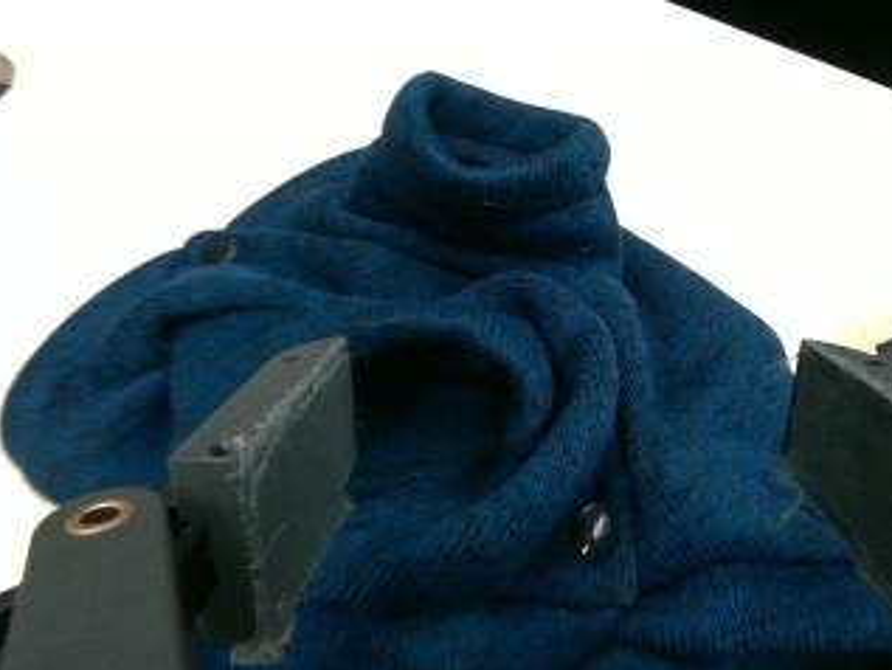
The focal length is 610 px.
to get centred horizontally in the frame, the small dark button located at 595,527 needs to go left.
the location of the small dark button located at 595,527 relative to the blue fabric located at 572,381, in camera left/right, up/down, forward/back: 0.2in to the right, 1.2in down and 0.2in back
